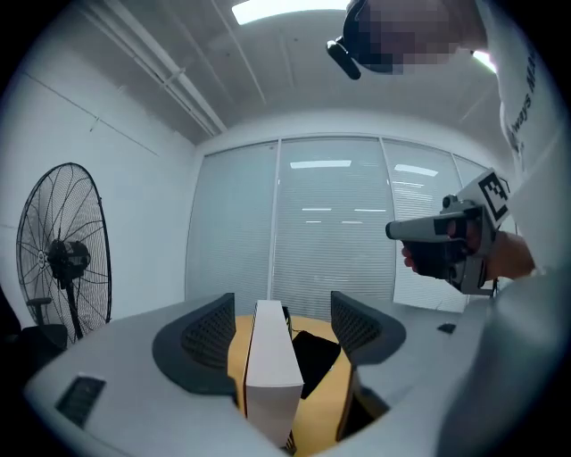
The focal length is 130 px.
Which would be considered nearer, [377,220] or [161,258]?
[377,220]

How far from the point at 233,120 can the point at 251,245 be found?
1.934 metres

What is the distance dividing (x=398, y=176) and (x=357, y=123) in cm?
81.2

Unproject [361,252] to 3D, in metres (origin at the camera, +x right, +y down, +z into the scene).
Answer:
(0.660, 0.218, 1.081)

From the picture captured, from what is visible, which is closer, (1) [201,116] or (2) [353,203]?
(2) [353,203]

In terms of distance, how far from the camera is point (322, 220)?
1.193 metres

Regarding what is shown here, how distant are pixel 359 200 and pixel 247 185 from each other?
3.850ft

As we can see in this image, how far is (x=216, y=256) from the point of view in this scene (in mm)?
1357

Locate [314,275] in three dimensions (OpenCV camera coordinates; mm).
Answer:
(245, 419, 1122)

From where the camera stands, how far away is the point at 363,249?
3.550 feet

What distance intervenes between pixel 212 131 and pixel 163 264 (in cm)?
196.3

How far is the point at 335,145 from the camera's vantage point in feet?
4.266

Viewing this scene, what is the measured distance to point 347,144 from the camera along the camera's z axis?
127.8 cm

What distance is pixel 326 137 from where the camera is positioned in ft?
4.353

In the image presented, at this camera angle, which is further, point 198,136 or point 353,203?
point 198,136

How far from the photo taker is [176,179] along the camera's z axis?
4.902ft

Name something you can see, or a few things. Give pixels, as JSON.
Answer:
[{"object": "black folder", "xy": [315, 358]}, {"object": "box", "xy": [269, 370]}]

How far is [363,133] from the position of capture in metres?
1.226
